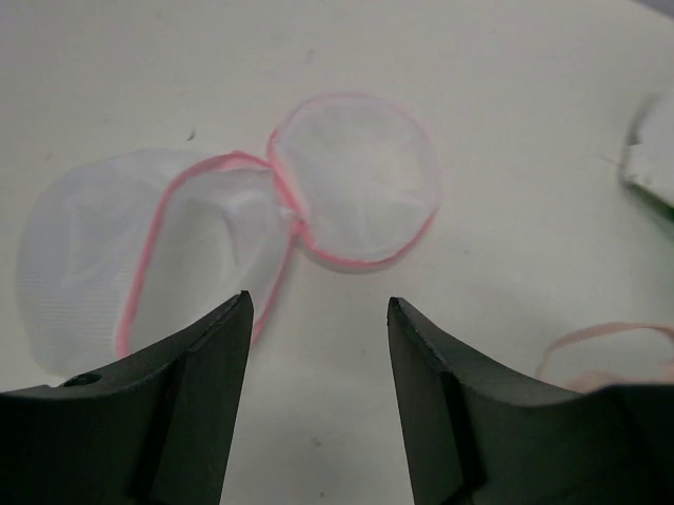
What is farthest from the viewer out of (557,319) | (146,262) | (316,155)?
(557,319)

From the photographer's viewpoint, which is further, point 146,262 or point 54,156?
point 54,156

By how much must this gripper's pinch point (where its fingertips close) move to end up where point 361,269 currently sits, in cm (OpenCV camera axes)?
(3.0, -0.4, 22.7)

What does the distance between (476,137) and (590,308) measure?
0.22 meters

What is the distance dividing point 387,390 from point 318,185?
0.19 meters

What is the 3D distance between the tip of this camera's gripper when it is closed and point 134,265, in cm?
17.6

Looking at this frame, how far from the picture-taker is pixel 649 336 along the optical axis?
44.0cm

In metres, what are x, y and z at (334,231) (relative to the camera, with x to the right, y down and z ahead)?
(-0.001, -0.021, 0.368)

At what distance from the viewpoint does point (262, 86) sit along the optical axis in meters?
0.39

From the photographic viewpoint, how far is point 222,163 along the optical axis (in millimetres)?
301

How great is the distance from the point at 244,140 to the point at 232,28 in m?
0.12

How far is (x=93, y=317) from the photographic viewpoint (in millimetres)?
271

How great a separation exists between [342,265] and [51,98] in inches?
11.12

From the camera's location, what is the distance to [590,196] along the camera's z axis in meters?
0.46

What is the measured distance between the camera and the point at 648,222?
1.553 ft

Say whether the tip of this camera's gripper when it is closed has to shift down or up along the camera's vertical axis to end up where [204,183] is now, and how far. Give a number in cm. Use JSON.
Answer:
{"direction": "up", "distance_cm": 6.9}

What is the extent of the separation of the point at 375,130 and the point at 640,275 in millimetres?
338

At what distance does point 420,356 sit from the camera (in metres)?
0.10

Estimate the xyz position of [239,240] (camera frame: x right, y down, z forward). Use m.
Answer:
(-0.070, -0.011, 0.299)

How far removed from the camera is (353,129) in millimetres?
402

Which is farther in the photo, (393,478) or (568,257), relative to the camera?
(568,257)

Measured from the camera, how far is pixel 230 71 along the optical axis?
38.3 cm

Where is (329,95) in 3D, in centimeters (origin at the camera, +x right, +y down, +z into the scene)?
(-0.6, -15.7, 40.3)

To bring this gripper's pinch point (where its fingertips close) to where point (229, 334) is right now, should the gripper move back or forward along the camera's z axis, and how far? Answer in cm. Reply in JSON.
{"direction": "back", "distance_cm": 3.2}

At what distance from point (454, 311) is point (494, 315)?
0.04 meters

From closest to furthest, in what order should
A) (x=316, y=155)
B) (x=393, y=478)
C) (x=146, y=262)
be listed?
1. (x=146, y=262)
2. (x=393, y=478)
3. (x=316, y=155)

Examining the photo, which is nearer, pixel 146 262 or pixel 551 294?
pixel 146 262
